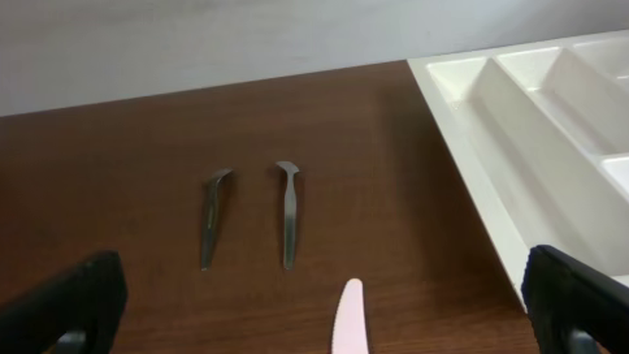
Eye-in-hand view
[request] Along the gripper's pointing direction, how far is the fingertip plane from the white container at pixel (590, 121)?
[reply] 29.8 cm more.
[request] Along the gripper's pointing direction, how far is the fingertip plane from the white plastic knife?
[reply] 11.2 cm more.
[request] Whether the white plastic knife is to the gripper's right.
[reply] Yes.
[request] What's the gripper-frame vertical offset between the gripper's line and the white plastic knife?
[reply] Estimate: 16.2 cm down.
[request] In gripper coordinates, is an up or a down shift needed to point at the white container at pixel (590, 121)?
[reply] Move the gripper down.
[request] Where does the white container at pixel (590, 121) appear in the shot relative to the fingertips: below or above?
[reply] The white container at pixel (590, 121) appears above the fingertips in the shot.
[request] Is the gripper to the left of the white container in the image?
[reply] Yes.
